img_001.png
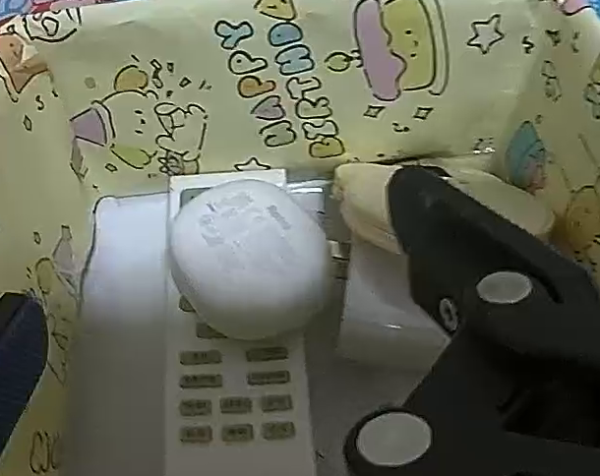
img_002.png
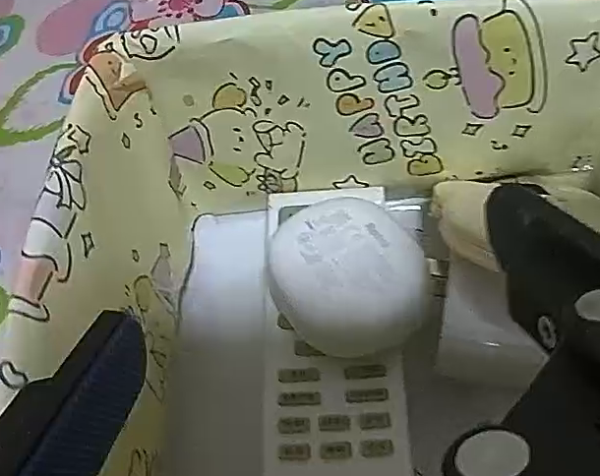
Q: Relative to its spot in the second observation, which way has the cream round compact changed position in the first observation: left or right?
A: Left
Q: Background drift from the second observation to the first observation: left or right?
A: Left
